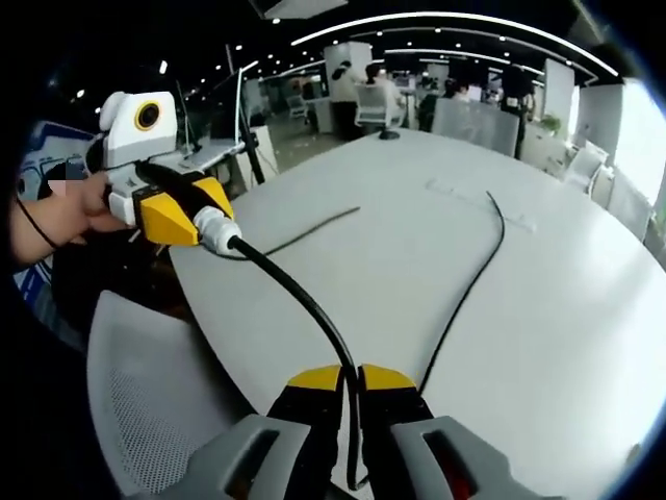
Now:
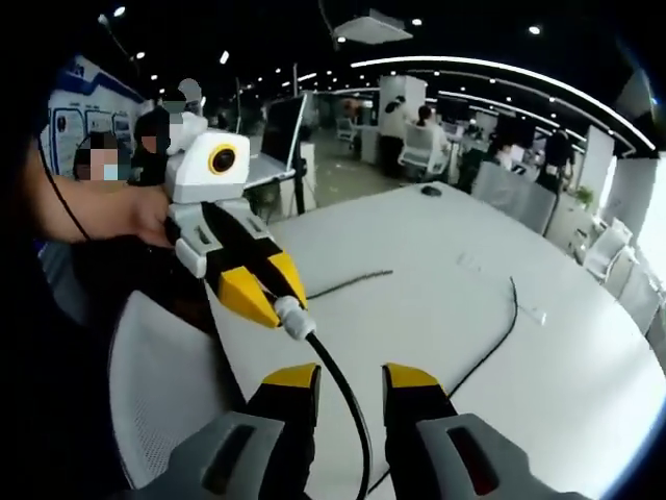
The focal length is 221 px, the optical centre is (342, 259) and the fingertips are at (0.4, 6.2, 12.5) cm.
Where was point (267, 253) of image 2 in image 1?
[193, 180]
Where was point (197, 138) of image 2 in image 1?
[122, 103]
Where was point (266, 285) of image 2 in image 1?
[188, 205]
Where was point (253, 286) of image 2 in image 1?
[173, 207]
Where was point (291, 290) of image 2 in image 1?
[215, 203]
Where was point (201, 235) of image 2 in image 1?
[130, 184]
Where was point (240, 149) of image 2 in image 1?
[163, 102]
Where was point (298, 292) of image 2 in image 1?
[222, 204]
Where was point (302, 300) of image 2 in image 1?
[227, 211]
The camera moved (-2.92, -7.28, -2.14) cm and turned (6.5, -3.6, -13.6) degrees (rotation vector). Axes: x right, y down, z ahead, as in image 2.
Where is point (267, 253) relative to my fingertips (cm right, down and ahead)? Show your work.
In image 1: (193, 180)
Lens distortion: too large to triangulate
Estimated depth ≈ 16.9 cm
Right of the camera ≈ -6.0 cm
Down from the camera ≈ -0.5 cm
From the fingertips = (right, down, depth) - fingertips = (-6.0, -0.5, 16.9) - (0.4, 6.2, 12.5) = (-6.4, -6.7, 4.4) cm
Between the fingers? no
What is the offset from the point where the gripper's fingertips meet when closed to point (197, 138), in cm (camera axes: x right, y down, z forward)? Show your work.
In image 1: (122, 103)
Lens distortion: too large to triangulate
Estimated depth ≈ 13.1 cm
Right of the camera ≈ -11.9 cm
Down from the camera ≈ -9.9 cm
From the fingertips = (right, down, depth) - fingertips = (-11.9, -9.9, 13.1) - (0.4, 6.2, 12.5) = (-12.3, -16.1, 0.6) cm
Between the fingers? no
